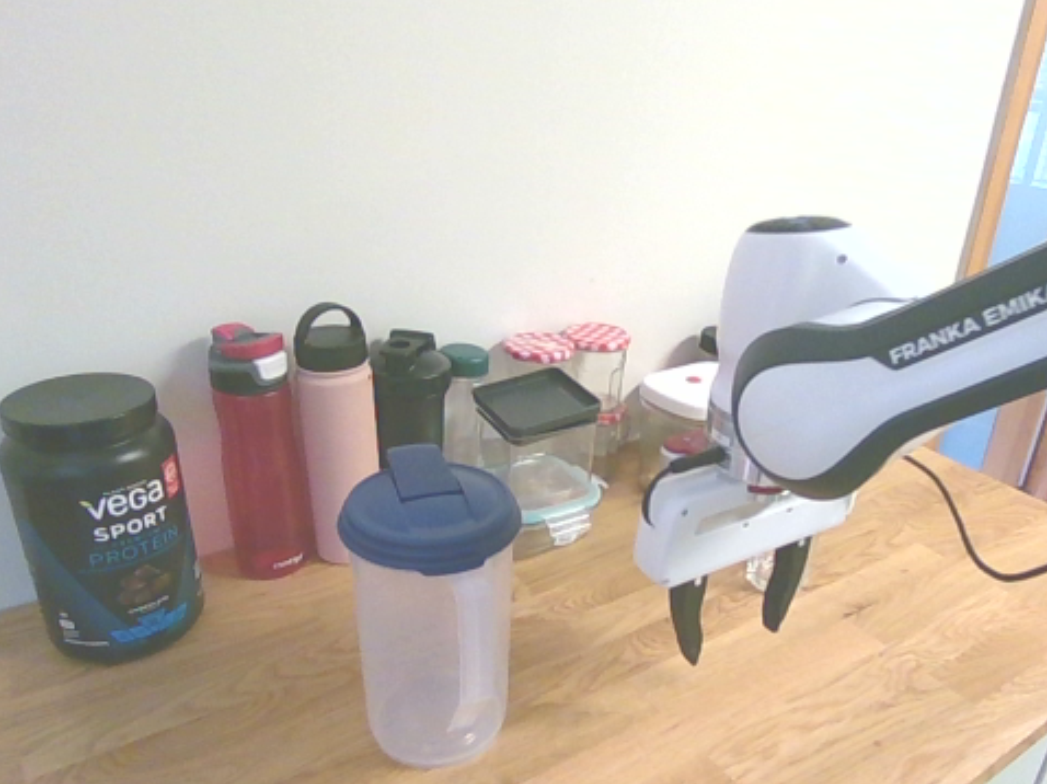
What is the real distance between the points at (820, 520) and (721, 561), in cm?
10.0
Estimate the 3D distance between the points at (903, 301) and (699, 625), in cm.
29.2
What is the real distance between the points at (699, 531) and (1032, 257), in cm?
30.2
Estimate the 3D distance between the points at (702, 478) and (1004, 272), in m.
0.269
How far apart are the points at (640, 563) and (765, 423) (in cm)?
19.5
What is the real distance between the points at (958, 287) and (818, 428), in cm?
9.5
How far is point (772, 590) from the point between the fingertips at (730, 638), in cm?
5.4
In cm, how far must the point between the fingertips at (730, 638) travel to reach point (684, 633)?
5.7
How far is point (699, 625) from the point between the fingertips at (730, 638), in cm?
6.2
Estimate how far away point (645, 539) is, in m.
0.611
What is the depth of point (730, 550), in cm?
63.7
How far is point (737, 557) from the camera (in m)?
0.645
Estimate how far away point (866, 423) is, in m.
0.432
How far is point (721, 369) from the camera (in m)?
0.593
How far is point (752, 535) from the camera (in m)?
0.643
